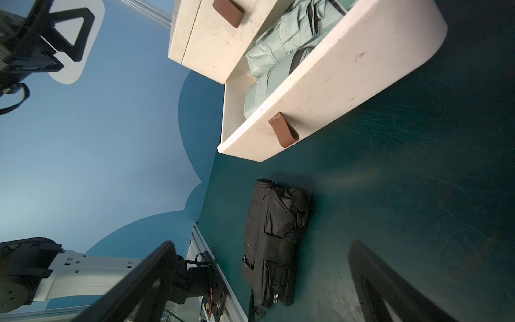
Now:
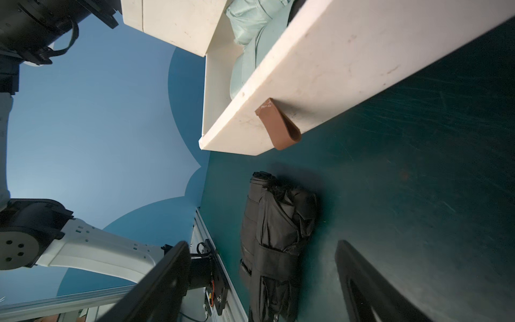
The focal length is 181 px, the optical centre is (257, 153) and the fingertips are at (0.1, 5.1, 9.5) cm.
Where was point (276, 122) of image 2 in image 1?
[283, 128]
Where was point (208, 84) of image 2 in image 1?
[227, 103]
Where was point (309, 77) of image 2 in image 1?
[304, 100]
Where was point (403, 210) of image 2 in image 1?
[371, 196]
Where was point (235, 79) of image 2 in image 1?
[248, 101]
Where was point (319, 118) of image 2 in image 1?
[311, 129]
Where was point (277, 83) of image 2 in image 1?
[285, 102]
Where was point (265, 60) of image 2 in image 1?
[279, 87]
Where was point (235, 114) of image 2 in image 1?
[254, 122]
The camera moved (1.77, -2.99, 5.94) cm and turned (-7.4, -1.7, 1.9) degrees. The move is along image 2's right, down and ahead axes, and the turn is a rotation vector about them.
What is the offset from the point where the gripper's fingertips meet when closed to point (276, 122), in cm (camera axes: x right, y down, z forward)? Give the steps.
Match in image 1: (283, 128)
Lens distortion: small
With the camera's turn undone = (283, 128) rotated by (7.4, 1.7, -1.9) degrees = (288, 102)
Disparity in y = 102 - 122 = -20 px
Pixels from centre = 102 - 153 = -51 px
Depth = (focal length × move down - pixels from centre × move ahead) / disparity = (181 × (-2.99) - (-51) × 5.94) / (-20) = (-541.19 - (-302.94)) / (-20) = -238.25 / (-20) = 11.9 cm
Right of the camera = (x - centre x) × depth / focal length = (276 - 257) × 11.9 / 181 = 1.2 cm
Down from the camera = (y - centre y) × depth / focal length = (122 - 153) × 11.9 / 181 = -2.0 cm
From the fingertips = (right, down, depth) - fingertips = (1.2, -2.0, 11.9) - (0.1, 5.1, 9.5) = (1.1, -7.1, 2.4) cm
Between the fingers? no
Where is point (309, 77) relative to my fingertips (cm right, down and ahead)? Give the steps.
Match in image 1: (304, 100)
Lens distortion: small
With the camera's turn undone = (304, 100) rotated by (7.4, 1.7, -1.9) degrees = (310, 71)
Disparity in y = 71 - 77 = -6 px, too small to triangulate
Estimated depth ≈ 11.8 cm
Right of the camera ≈ 3.4 cm
Down from the camera ≈ -4.6 cm
From the fingertips = (right, down, depth) - fingertips = (3.4, -4.6, 11.8) - (0.1, 5.1, 9.5) = (3.3, -9.7, 2.3) cm
Between the fingers? no
